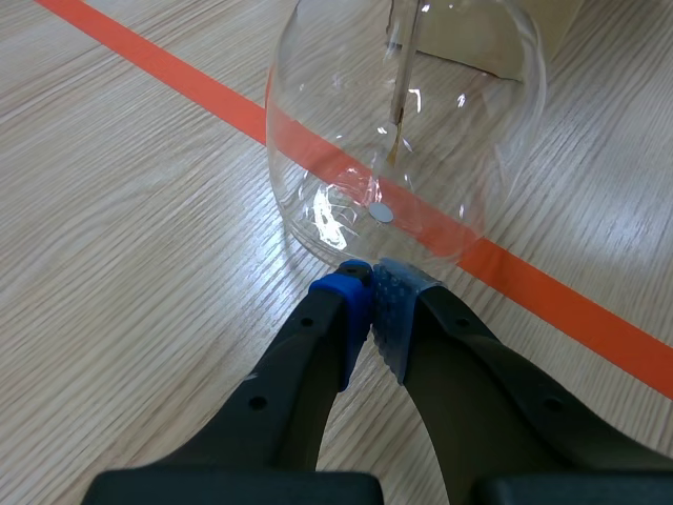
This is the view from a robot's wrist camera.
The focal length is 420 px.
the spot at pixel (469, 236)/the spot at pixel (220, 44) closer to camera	The spot at pixel (469, 236)
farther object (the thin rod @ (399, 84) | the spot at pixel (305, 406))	The thin rod @ (399, 84)
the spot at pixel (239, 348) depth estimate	155 mm
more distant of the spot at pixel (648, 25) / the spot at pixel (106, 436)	The spot at pixel (648, 25)
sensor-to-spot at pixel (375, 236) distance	178 mm
